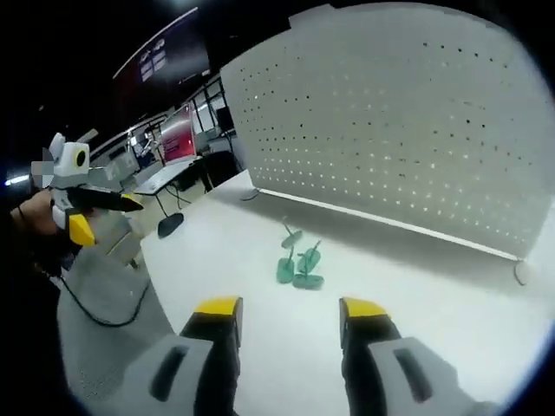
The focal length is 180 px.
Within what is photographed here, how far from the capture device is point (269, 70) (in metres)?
0.27

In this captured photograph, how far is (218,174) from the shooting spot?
2560 mm

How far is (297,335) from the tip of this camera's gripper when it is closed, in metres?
0.11

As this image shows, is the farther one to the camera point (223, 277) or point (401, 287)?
point (223, 277)

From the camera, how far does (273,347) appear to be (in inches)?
6.91

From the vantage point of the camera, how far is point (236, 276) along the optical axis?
0.929ft

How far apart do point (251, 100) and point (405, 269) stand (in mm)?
437

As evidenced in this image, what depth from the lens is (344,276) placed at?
0.24 m

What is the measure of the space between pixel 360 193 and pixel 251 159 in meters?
0.29

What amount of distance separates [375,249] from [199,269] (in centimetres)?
31.6

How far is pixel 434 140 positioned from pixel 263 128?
33.5cm

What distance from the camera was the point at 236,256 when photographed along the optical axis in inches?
12.74

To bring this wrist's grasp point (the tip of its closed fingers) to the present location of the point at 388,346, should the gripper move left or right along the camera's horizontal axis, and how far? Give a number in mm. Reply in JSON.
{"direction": "right", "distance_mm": 28}

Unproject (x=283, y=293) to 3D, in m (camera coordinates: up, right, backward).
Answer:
(-0.113, -0.007, -0.242)

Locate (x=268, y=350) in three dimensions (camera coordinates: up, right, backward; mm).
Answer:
(-164, -24, -173)

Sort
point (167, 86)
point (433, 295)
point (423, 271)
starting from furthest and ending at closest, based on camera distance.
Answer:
1. point (167, 86)
2. point (423, 271)
3. point (433, 295)

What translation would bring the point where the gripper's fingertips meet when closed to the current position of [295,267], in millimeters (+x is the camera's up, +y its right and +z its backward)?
(-29, -1, -150)

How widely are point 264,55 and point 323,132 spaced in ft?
0.65

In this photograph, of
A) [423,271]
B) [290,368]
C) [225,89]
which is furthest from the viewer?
[225,89]

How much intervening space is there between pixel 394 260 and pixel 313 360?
18.4 cm

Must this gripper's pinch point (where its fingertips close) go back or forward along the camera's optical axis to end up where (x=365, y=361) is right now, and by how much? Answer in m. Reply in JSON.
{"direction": "back", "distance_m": 0.080}

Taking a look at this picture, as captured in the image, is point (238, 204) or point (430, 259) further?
point (238, 204)

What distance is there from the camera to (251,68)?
292 mm

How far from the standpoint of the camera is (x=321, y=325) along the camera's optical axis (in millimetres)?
190

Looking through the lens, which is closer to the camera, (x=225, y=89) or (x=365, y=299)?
(x=365, y=299)

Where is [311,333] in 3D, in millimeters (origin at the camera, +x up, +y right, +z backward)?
(-144, 28, -184)

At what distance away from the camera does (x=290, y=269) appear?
0.27 meters
